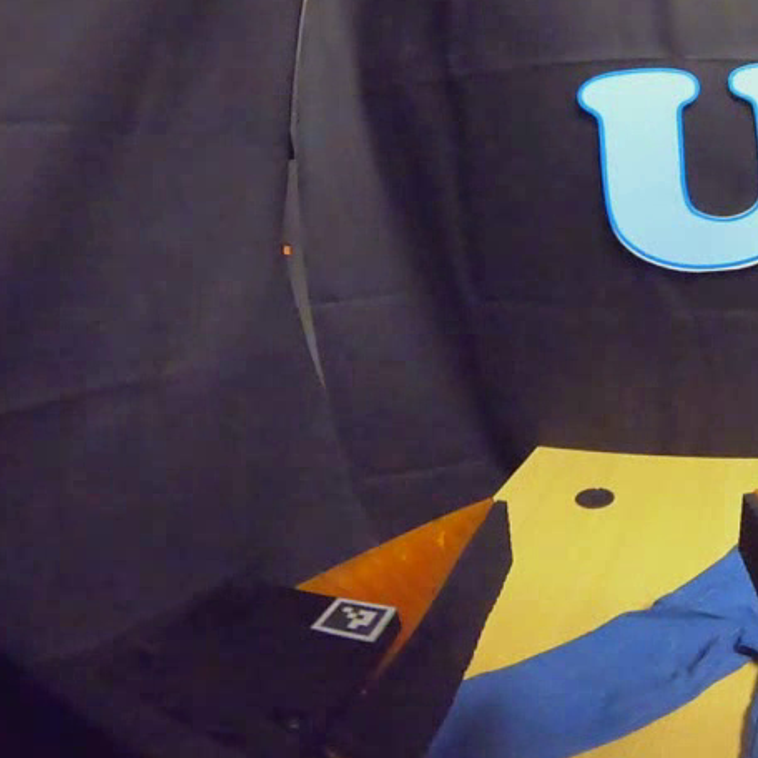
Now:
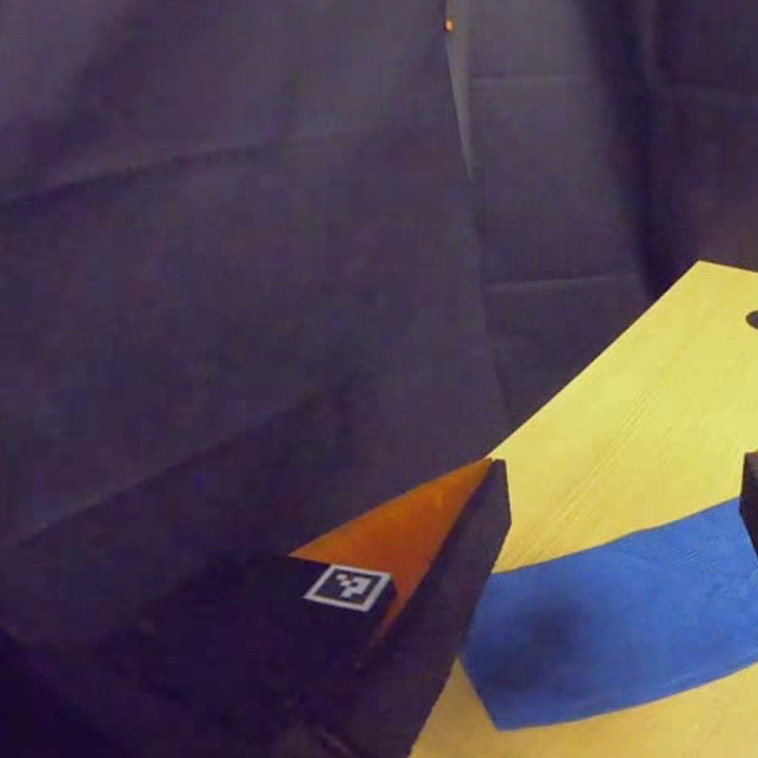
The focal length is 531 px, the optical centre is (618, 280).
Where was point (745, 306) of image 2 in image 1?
[575, 487]
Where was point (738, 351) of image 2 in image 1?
[569, 528]
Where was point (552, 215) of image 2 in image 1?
[402, 416]
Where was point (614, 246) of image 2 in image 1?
[459, 443]
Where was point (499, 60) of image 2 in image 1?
[334, 282]
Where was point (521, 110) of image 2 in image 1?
[359, 327]
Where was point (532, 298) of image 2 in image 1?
[400, 487]
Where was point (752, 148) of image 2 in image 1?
[559, 347]
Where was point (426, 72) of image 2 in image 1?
[273, 298]
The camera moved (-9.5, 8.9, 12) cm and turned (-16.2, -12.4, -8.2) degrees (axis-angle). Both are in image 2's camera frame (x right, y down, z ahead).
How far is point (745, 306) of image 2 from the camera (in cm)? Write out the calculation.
Match in image 1: (575, 487)
Lens distortion: too large to triangulate
Depth ≈ 66.4 cm
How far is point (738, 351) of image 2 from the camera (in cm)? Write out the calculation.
Match in image 1: (569, 528)
Lens distortion: too large to triangulate
Depth ≈ 56.2 cm
